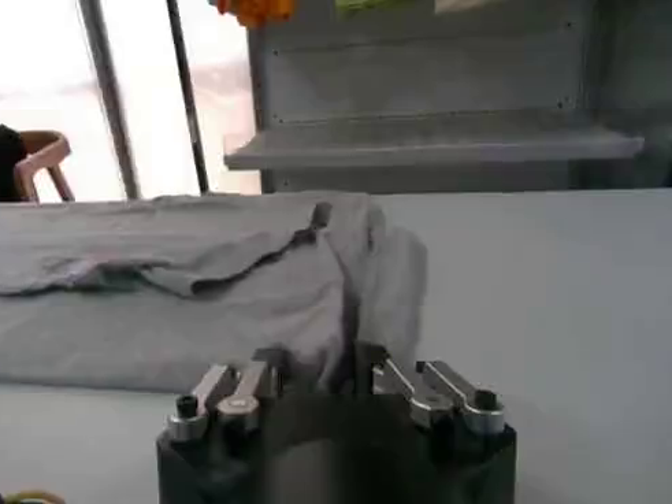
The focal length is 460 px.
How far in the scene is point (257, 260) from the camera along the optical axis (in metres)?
0.36

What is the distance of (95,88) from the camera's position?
1.72m

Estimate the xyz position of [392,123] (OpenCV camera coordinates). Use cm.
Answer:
(15.1, -34.9, 125.6)

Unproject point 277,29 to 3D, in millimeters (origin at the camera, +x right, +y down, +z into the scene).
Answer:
(-171, -639, 1305)

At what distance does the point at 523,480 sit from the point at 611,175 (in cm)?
131.2

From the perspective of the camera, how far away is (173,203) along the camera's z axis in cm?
52.1

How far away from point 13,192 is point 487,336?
1945mm

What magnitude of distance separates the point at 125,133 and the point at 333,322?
1806 millimetres

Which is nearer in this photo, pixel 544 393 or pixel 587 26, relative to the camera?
pixel 544 393

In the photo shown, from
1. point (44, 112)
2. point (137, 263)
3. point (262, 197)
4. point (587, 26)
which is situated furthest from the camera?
point (44, 112)

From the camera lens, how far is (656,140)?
3.072 ft

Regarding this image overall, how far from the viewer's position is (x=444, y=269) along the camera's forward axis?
0.34 m

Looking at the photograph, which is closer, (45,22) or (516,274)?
(516,274)

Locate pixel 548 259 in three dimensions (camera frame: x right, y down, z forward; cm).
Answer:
(15.5, 0.6, 34.0)

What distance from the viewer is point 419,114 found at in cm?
133.6

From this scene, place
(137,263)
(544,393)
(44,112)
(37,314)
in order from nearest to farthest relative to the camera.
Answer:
(544,393) → (37,314) → (137,263) → (44,112)

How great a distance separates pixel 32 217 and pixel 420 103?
1.08 meters

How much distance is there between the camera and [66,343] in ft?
0.89

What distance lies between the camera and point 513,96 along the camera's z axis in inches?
50.47

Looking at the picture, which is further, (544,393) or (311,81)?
(311,81)

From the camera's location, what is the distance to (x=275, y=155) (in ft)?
3.45

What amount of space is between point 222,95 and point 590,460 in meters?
1.67

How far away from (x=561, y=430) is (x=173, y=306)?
24.0 centimetres
